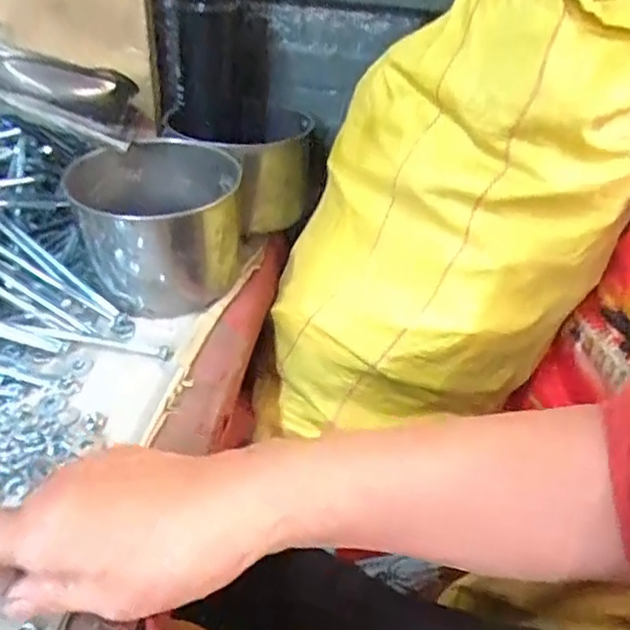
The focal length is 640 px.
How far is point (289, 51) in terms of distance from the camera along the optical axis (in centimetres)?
57.5

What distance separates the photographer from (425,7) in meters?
0.546

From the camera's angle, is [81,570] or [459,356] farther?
[459,356]

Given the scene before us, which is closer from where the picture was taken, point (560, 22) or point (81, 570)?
point (81, 570)

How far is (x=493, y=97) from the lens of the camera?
0.417m

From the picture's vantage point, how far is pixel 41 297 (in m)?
0.469

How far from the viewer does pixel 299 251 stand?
558 mm

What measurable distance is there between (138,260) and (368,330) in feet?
0.608

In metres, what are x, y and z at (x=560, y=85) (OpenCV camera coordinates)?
(0.158, -0.148, 0.413)

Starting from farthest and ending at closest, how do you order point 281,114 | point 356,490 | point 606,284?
point 281,114
point 606,284
point 356,490

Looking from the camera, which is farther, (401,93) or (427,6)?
(427,6)

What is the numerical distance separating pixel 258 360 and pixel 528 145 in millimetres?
278

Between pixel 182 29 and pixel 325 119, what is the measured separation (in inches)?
6.02

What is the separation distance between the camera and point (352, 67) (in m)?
0.580

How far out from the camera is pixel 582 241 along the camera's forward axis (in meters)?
0.469

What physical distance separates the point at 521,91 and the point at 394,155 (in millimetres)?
97

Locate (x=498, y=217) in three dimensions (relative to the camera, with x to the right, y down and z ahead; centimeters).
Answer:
(12.9, -6.9, 45.3)

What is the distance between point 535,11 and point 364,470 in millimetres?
316

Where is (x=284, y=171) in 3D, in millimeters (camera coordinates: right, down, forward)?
(-26, -123, 553)

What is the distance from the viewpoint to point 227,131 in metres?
0.590

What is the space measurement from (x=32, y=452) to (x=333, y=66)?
0.409 metres

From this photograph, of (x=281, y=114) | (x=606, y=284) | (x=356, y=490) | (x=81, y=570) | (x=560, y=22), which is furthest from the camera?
(x=281, y=114)

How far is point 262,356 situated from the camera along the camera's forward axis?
56.2cm
